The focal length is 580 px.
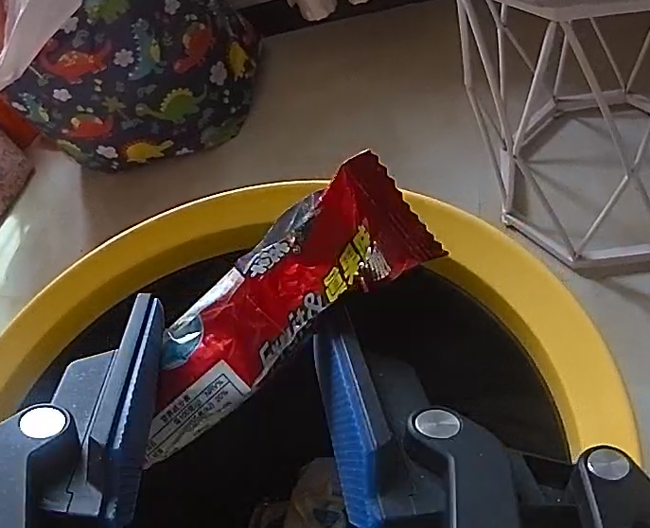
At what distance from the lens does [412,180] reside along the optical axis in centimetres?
95.3

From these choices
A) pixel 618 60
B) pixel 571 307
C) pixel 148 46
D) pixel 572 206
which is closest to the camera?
pixel 571 307

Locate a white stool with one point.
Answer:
[593, 42]

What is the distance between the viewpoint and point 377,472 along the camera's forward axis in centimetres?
7.9

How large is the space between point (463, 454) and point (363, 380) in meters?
0.02

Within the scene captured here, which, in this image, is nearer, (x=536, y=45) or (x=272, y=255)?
(x=272, y=255)

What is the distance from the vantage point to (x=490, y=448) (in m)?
0.08

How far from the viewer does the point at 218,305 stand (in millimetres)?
108

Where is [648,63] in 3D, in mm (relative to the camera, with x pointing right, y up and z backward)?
(571, 312, -846)

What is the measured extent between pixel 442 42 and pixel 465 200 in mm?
415

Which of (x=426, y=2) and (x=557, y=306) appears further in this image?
(x=426, y=2)

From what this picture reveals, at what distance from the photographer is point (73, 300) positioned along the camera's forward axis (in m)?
0.25

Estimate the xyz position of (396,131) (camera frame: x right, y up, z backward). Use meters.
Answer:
(0.133, 0.237, -1.031)

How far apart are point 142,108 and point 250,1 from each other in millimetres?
419

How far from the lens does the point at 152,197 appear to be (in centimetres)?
116.5

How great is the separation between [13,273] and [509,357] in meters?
1.25

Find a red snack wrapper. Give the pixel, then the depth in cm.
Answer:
(291, 295), 10.7 cm

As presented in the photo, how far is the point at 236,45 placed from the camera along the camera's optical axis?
45.83 inches

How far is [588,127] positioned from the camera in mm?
862
